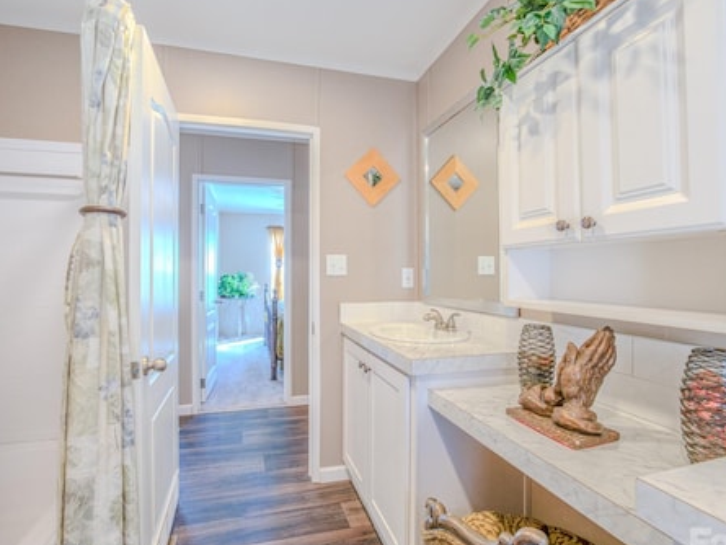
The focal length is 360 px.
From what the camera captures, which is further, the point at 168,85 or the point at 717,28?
the point at 168,85

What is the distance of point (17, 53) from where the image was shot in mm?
1682

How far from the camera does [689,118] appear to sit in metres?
0.77

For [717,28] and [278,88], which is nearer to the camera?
[717,28]

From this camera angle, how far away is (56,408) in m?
1.68

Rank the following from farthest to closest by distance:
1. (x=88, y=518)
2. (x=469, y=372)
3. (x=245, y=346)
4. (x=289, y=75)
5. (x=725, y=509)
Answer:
(x=245, y=346) > (x=289, y=75) > (x=469, y=372) > (x=88, y=518) > (x=725, y=509)

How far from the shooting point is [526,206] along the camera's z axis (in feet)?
3.89

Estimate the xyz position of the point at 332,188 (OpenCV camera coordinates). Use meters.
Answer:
(-0.20, -0.50, 2.13)

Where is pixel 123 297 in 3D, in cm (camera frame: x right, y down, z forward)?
(-74, 8, 104)

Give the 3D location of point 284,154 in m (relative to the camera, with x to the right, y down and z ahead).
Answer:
(-0.76, -1.11, 3.34)

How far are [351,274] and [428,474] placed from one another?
3.87ft

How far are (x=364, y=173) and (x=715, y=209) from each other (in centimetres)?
168

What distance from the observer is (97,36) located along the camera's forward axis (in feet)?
3.36

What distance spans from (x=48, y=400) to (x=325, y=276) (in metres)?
1.55

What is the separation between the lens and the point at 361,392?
1812 millimetres

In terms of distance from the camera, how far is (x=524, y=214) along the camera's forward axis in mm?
1196

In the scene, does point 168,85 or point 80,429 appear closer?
point 80,429

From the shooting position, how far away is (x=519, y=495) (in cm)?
143

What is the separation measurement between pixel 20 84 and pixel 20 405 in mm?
1606

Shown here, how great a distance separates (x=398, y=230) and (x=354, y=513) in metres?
1.58

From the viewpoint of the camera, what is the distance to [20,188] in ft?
5.35

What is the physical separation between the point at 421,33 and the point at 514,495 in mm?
2187

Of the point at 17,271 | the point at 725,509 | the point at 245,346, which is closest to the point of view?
the point at 725,509
